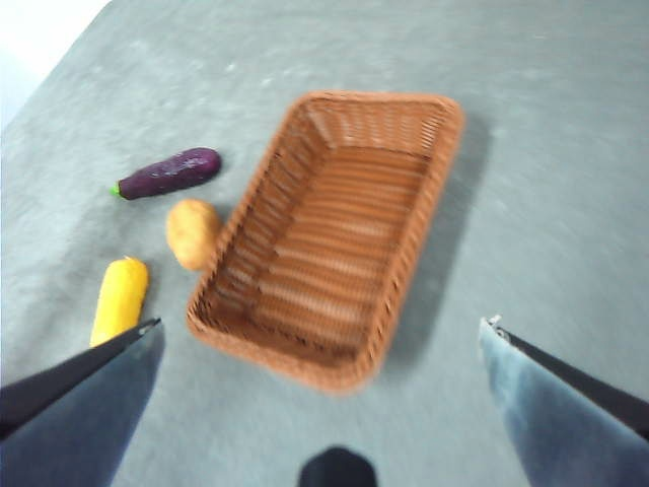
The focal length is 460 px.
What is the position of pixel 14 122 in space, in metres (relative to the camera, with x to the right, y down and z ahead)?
(-0.561, -0.212, 0.808)

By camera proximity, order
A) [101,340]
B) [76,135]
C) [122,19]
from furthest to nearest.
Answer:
[122,19]
[76,135]
[101,340]

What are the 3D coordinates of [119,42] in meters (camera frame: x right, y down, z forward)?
(-0.382, -0.358, 0.823)

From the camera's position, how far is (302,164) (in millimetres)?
501

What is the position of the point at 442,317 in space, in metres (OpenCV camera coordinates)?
(0.097, 0.066, 0.403)

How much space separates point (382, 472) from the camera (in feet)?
0.292

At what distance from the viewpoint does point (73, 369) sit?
76mm

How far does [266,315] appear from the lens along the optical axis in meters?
0.459

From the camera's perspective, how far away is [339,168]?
1.698 feet

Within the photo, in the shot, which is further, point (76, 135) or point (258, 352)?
point (76, 135)

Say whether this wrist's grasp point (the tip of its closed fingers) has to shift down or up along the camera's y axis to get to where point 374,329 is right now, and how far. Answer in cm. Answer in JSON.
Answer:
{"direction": "down", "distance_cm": 4.4}

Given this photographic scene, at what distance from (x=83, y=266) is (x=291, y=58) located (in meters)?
0.392

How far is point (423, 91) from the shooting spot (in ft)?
1.765

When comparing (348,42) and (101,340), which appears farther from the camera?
(348,42)

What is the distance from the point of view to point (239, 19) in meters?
0.734

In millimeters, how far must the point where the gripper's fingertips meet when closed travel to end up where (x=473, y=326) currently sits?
287

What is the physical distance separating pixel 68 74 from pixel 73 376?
0.927 meters

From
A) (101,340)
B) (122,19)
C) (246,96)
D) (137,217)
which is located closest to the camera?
(101,340)

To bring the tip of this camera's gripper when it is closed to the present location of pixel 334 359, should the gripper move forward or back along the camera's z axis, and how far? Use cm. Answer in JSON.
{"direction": "forward", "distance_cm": 26.0}

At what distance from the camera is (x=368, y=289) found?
434mm

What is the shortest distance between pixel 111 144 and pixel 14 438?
28.06 inches

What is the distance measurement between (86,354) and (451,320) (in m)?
0.353

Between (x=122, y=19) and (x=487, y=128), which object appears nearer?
(x=487, y=128)

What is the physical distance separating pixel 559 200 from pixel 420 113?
152 millimetres

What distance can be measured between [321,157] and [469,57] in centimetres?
21.1

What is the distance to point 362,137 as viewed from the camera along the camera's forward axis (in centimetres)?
50.8

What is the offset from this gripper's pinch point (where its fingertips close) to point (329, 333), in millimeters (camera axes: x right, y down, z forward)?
(-3, 59, 292)
